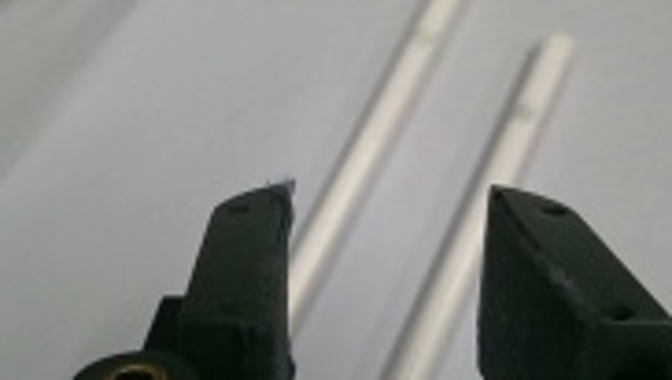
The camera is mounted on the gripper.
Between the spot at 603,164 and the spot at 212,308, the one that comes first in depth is the spot at 212,308.
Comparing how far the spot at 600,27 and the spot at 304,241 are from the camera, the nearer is the spot at 304,241.
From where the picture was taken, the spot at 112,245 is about 0.169 m away.
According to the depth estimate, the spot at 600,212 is 0.190 m from the camera.
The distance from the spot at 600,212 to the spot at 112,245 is 0.112 m.
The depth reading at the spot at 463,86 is 0.206 m.
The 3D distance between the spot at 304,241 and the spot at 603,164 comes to 0.078 m.
